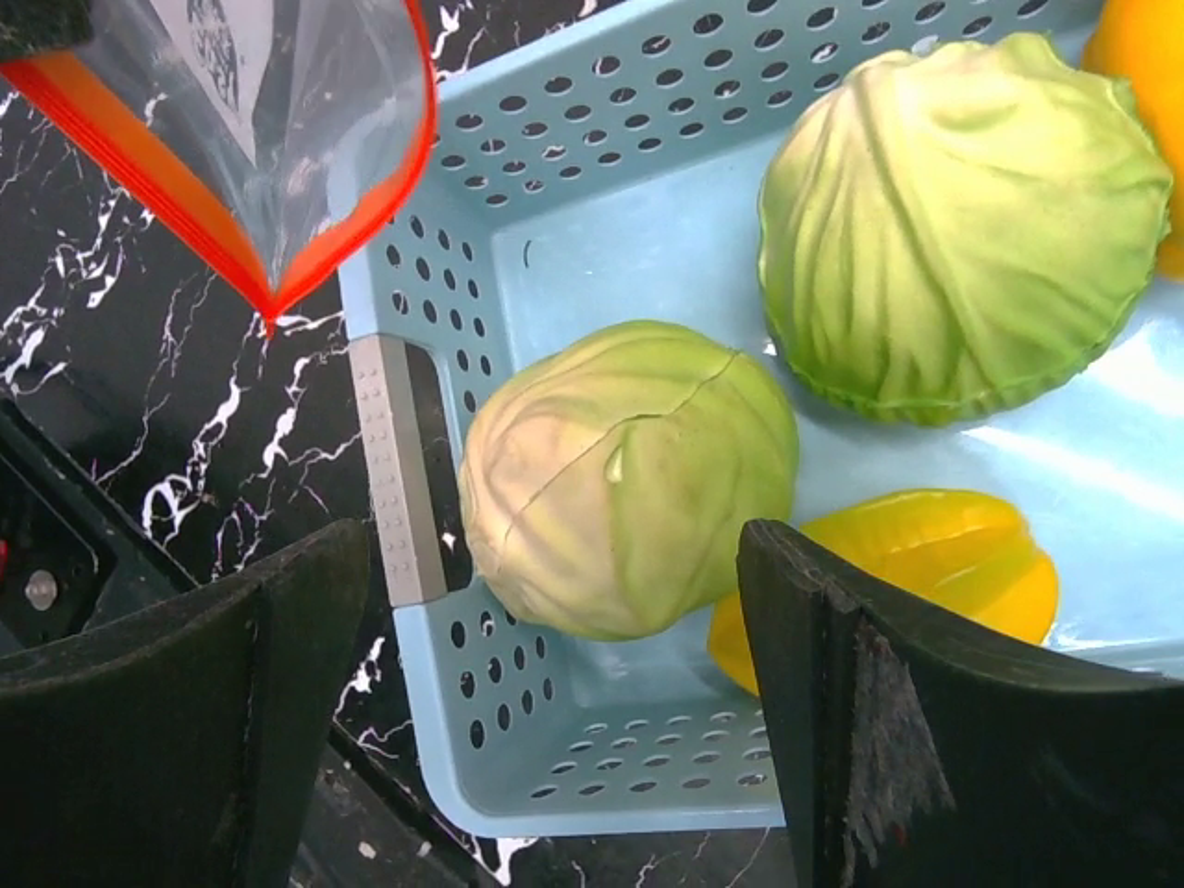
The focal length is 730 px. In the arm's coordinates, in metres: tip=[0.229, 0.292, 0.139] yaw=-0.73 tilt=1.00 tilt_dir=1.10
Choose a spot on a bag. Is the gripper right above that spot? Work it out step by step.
Bag: at (224, 110)
Going straight down, the gripper lands at: (590, 529)
Offset right in the picture ≈ -0.051 m
Offset up in the picture ≈ 0.079 m
Picture right, in the arm's axes = (cos(yaw), sin(yaw)) = (cos(-0.73), sin(-0.73)) = (0.745, -0.667)
Picture up, in the arm's axes = (-sin(yaw), cos(yaw)) = (0.667, 0.745)
Move = offset right × picture right + offset up × picture up = -0.051 × (0.745, -0.667) + 0.079 × (0.667, 0.745) = (0.015, 0.093) m
New position = tip + move = (0.229, 0.292) + (0.015, 0.093) = (0.244, 0.385) m
Length of the move = √(0.015² + 0.093²) = 0.094 m
Lined up (within 0.02 m)? 0.094 ≥ 0.02, so no
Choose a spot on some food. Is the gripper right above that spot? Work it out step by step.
Food: at (618, 467)
Going straight down, the gripper lands at: (590, 529)
Offset right in the picture ≈ 0.006 m
Offset up in the picture ≈ 0.015 m
Picture right, in the arm's axes = (cos(yaw), sin(yaw)) = (cos(-0.73), sin(-0.73)) = (0.745, -0.667)
Picture up, in the arm's axes = (-sin(yaw), cos(yaw)) = (0.667, 0.745)
Move = offset right × picture right + offset up × picture up = 0.006 × (0.745, -0.667) + 0.015 × (0.667, 0.745) = (0.014, 0.007) m
New position = tip + move = (0.229, 0.292) + (0.014, 0.007) = (0.243, 0.299) m
Length of the move = √(0.014² + 0.007²) = 0.016 m
Lined up (within 0.02 m)? 0.016 < 0.02, so yes
